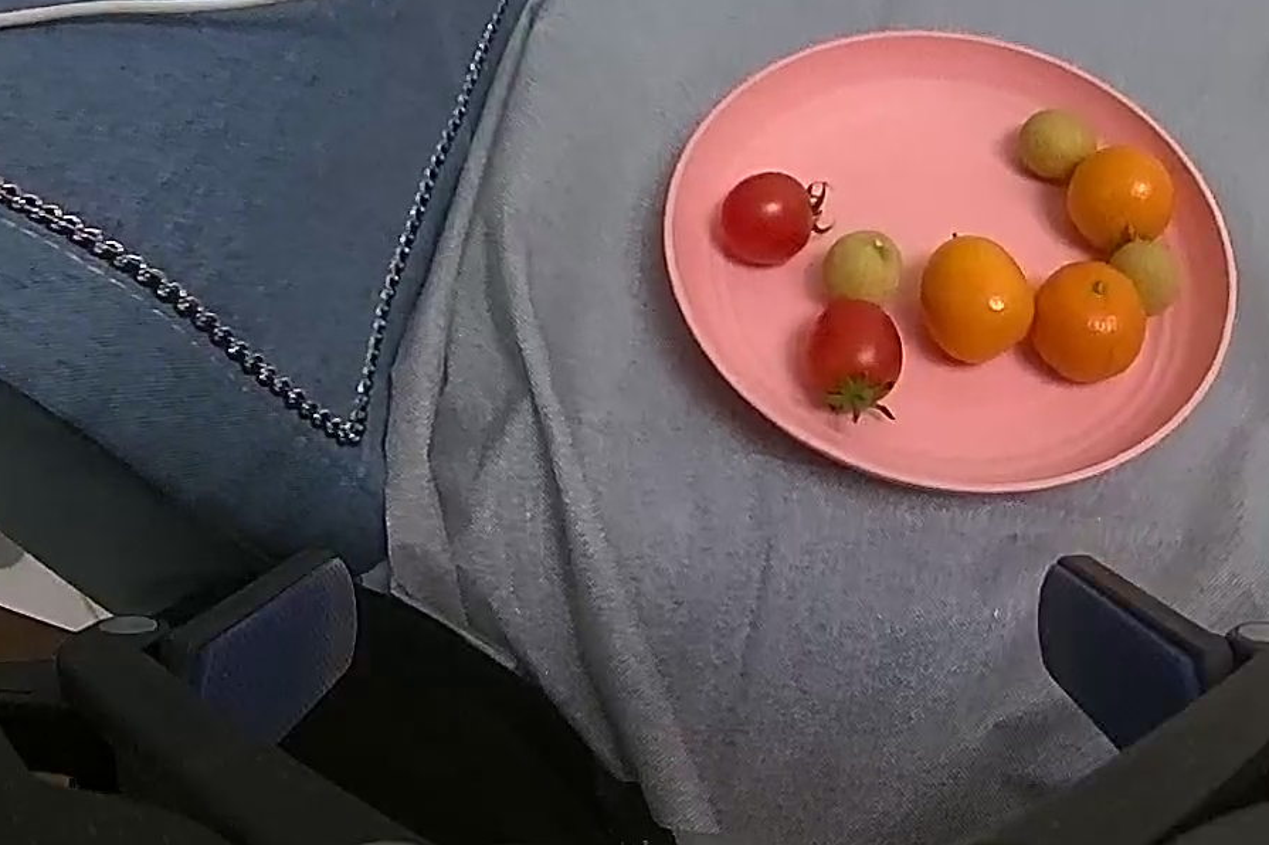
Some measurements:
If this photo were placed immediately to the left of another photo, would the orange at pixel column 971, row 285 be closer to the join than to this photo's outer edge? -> yes
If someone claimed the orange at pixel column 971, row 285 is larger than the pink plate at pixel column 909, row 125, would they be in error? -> yes
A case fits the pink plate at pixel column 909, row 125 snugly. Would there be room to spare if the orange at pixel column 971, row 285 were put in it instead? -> yes
